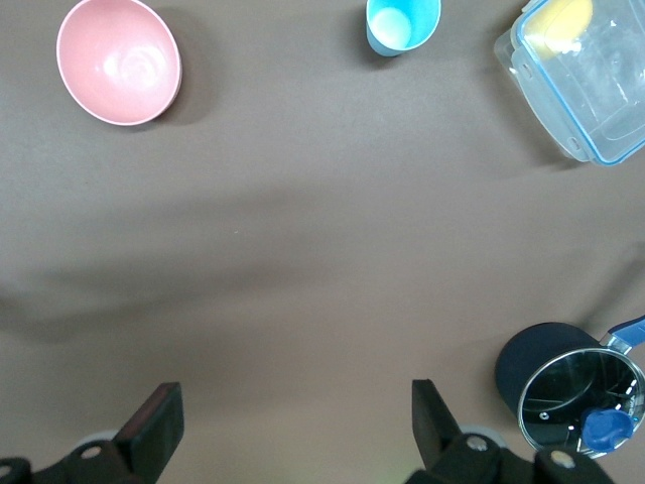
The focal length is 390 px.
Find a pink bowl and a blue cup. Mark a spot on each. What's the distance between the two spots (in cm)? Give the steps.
Pink bowl: pixel (117, 52), depth ≈ 46.1 cm
Blue cup: pixel (399, 24), depth ≈ 46.7 cm
Difference in the image plane ≈ 33.9 cm
Depth difference = 46.7 - 46.1 = 0.6 cm
Total distance = √(difference in the image plane² + depth difference²) = √(33.9² + 0.6²) = 33.9 cm
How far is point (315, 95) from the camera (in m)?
0.49
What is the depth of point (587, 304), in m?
0.56
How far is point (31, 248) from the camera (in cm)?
53.5
